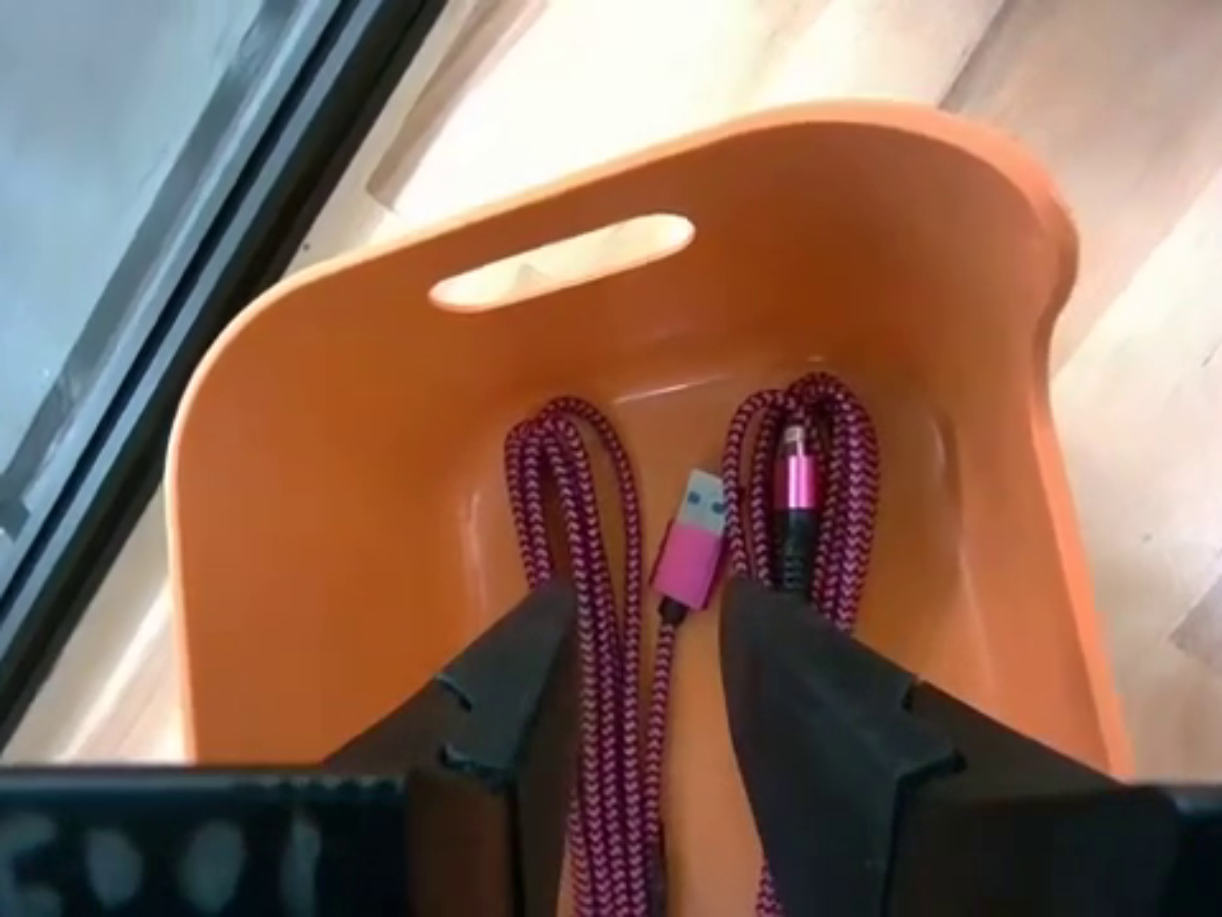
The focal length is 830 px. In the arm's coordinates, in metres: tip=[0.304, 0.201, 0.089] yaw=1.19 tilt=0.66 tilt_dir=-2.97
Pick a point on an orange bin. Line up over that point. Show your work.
Orange bin: pixel (874, 266)
Where the gripper would land: (761, 624)
Gap right in the image ≈ 0.032 m
Gap up in the image ≈ 0.060 m
Image right, in the arm's axes = (cos(yaw), sin(yaw)) = (cos(1.19), sin(1.19)) = (0.372, 0.928)
Image up, in the arm's axes = (-sin(yaw), cos(yaw)) = (-0.928, 0.372)
Move = gap right × image right + gap up × image up = 0.032 × (0.372, 0.928) + 0.060 × (-0.928, 0.372) = (-0.044, 0.052) m
Goal = tip + move = (0.304, 0.201) + (-0.044, 0.052) = (0.260, 0.253) m
Length of the move = √((-0.044)² + 0.052²) = 0.068 m
Lined up before the move (within 0.02 m)? 0.068 ≥ 0.02, so no
